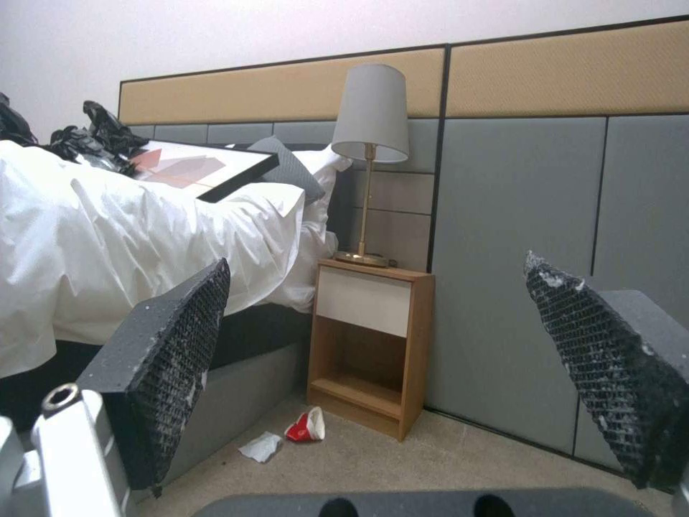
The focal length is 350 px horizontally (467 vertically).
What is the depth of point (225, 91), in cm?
196.1
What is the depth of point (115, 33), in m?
2.37
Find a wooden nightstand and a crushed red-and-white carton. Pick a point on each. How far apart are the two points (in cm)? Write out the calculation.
Wooden nightstand: at (372, 311), depth ≈ 124.9 cm
Crushed red-and-white carton: at (309, 428), depth ≈ 115.0 cm
Difference across the image ≈ 34.8 cm
Depth difference = 124.9 − 115.0 = 9.9 cm
Straight-line distance = √(difference across the image² + depth difference²) = √(34.8² + 9.9²) = 36.2 cm
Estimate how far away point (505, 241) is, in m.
1.33
